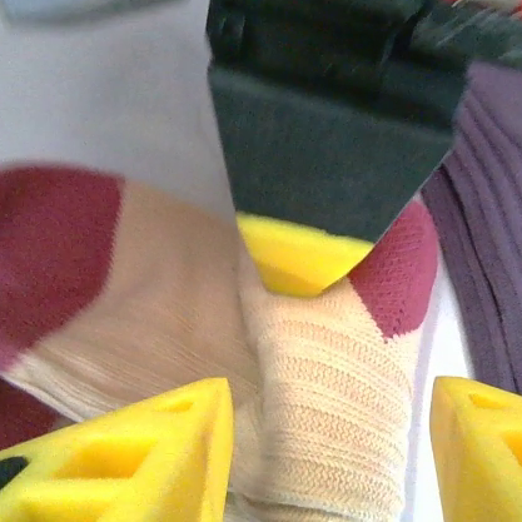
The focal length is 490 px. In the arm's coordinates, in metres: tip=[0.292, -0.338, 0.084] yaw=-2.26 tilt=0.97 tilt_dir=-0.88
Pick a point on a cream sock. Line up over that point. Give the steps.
Cream sock: at (323, 384)
Going straight down, the gripper lands at: (301, 420)
Gap right in the picture ≈ 0.006 m
Gap up in the picture ≈ 0.009 m
Picture right, in the arm's axes = (cos(yaw), sin(yaw)) = (cos(-2.26), sin(-2.26)) = (-0.636, -0.772)
Picture up, in the arm's axes = (-sin(yaw), cos(yaw)) = (0.772, -0.636)
Move = gap right · picture right + gap up · picture up = 0.006 · (-0.636, -0.772) + 0.009 · (0.772, -0.636) = (0.003, -0.010) m
Target = tip + move = (0.292, -0.338) + (0.003, -0.010) = (0.295, -0.348) m
Distance to move = √(0.003² + (-0.010)²) = 0.010 m
Lined up before the move (within 0.02 m)? 0.010 < 0.02, so yes
